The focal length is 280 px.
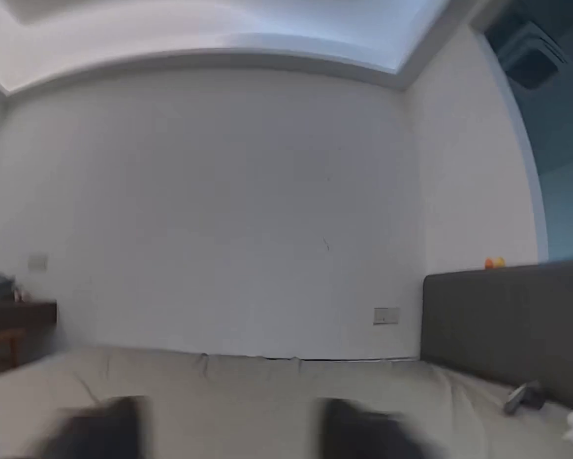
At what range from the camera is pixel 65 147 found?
146.0 centimetres

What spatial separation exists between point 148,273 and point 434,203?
1.734m

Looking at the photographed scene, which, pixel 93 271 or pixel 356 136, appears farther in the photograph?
pixel 356 136

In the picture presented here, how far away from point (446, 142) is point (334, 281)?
1.076m

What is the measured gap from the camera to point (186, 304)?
4.538 ft

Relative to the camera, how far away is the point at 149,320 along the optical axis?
1329 millimetres

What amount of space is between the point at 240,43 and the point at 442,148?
1.430m

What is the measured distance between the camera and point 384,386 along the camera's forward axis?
103.1 centimetres

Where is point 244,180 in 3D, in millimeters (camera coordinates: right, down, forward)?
(-232, -284, 1581)

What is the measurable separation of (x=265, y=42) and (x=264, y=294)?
5.424ft

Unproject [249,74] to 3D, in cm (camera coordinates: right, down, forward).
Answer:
(-20.4, -107.3, 176.4)

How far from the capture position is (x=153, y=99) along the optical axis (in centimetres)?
162.0

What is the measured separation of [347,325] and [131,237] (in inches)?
51.91

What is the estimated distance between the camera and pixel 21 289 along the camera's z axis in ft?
3.695

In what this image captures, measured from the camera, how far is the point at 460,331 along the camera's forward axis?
1178 millimetres

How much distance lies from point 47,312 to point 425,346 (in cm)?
222.8

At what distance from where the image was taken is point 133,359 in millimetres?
1089

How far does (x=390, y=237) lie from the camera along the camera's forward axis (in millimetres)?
1645

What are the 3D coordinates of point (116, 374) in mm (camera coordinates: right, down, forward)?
(-662, 563, 858)

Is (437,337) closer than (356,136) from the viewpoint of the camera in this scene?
Yes

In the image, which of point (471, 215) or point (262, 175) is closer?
point (471, 215)
